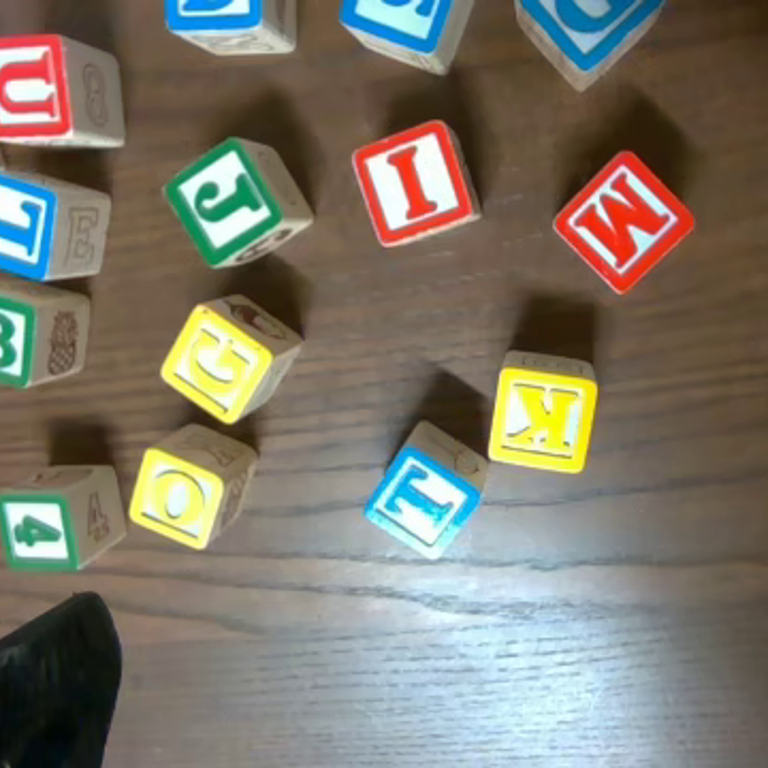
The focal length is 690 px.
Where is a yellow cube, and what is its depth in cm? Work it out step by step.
Pixel: (547, 385)
Edge pixels: (495, 403), (591, 419)
Size in the image = sqrt((591 - 495)**2 + (419 - 403)**2) = 97 px
Actual size ~ 3.0 cm
Depth = focal length * actual size / size in the image = 690 * 3.0 / 97 = 21.3 cm
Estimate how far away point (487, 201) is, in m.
0.232
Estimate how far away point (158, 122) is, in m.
0.242
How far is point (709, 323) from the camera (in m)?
0.230
